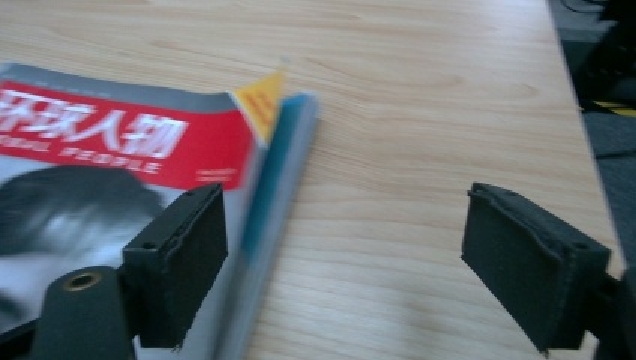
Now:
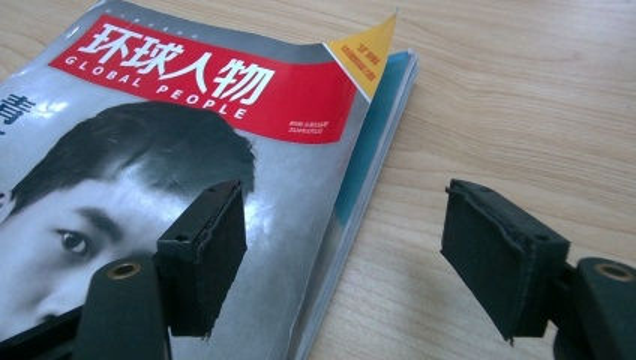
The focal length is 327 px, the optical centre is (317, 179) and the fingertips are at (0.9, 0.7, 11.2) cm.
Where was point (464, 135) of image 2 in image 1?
[366, 163]
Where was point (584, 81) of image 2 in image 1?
[465, 102]
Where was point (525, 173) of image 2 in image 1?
[424, 192]
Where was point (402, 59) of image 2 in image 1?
[298, 102]
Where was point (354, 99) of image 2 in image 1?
[256, 145]
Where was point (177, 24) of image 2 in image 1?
[85, 84]
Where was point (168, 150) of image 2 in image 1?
[79, 214]
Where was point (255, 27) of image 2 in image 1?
[166, 80]
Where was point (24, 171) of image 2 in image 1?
out of view
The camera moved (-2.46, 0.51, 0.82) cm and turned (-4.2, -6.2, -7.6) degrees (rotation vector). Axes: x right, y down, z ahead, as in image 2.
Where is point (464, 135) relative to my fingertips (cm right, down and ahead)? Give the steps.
Match in image 1: (366, 163)
Lens distortion: small
Without the rotation = (366, 163) rotated by (4.2, 6.2, 7.6) degrees = (407, 147)
Shift in x = 407 - 464 = -57 px
Pixels from centre = 407 - 317 = 90 px
Depth = (focal length * move right - pixels from centre * move ahead) / shift = (327 * (-2.46) - 90 * 0.82) / (-57) = (-804.42 - 73.8) / (-57) = -878.22 / (-57) = 15.4 cm
Right of the camera = (x - centre x) * depth / focal length = (464 - 317) * 15.4 / 327 = 6.9 cm
Down from the camera = (y - centre y) * depth / focal length = (135 - 179) * 15.4 / 327 = -2.1 cm
From the fingertips = (right, down, depth) - fingertips = (6.9, -2.1, 15.4) - (0.9, 0.7, 11.2) = (6.0, -2.8, 4.2) cm
Between the fingers? no
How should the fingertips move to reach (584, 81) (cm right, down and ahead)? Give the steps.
Match in image 1: (465, 102)
Lens distortion: small
Without the rotation = (465, 102) rotated by (4.2, 6.2, 7.6) degrees = (525, 95)
Shift in x = 525 - 584 = -59 px
Pixels from centre = 525 - 317 = 208 px
Depth = (focal length * move right - pixels from centre * move ahead) / shift = (327 * (-2.46) - 208 * 0.82) / (-59) = (-804.42 - 170.56) / (-59) = -974.98 / (-59) = 16.5 cm
Right of the camera = (x - centre x) * depth / focal length = (584 - 317) * 16.5 / 327 = 13.5 cm
Down from the camera = (y - centre y) * depth / focal length = (81 - 179) * 16.5 / 327 = -4.9 cm
From the fingertips = (right, down, depth) - fingertips = (13.5, -4.9, 16.5) - (0.9, 0.7, 11.2) = (12.6, -5.6, 5.3) cm
Between the fingers? no
